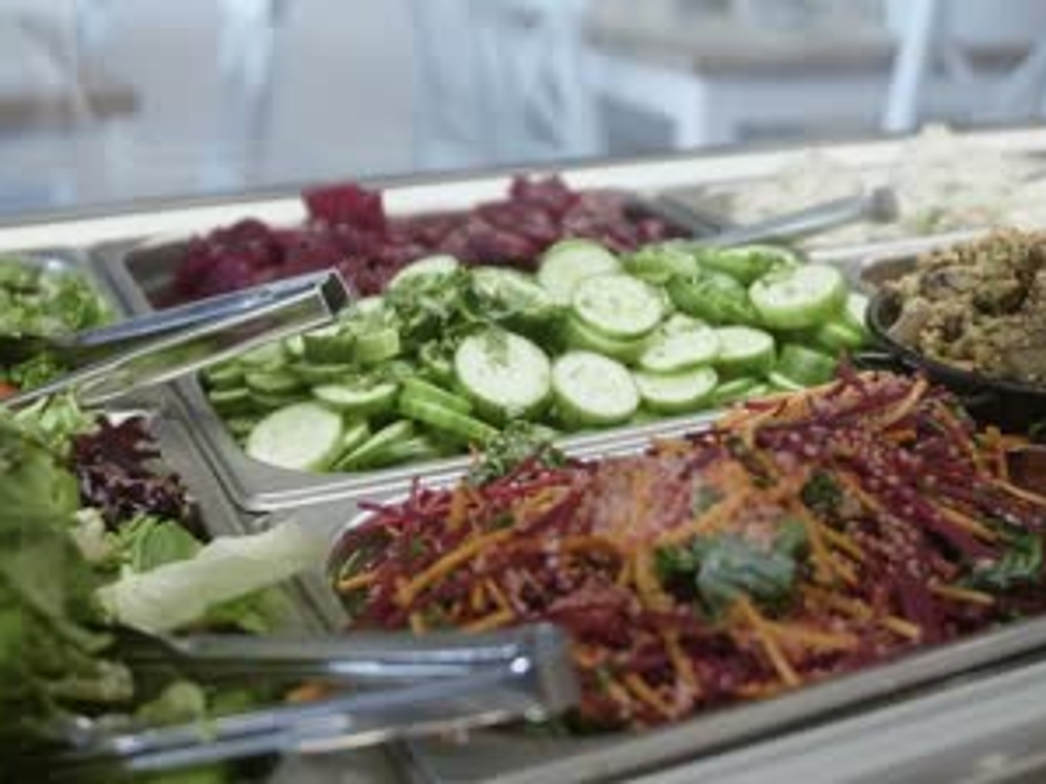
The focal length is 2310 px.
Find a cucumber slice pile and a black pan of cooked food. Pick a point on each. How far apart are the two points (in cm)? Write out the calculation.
Cucumber slice pile: at (536, 351), depth: about 100.7 cm
Black pan of cooked food: at (1044, 334), depth: about 96.8 cm
Gap across the image: about 21.3 cm
Depth gap = 100.7 - 96.8 = 3.9 cm
Total distance = sqrt(gap across the image^2 + depth gap^2) = sqrt(21.3^2 + 3.9^2) = 21.7 cm
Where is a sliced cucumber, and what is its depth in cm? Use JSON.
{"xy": [446, 418], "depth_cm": 95.6}
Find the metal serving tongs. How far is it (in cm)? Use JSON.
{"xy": [187, 337], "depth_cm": 94.6}
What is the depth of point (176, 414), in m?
0.972
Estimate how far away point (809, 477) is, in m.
0.836
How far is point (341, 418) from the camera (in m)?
0.968
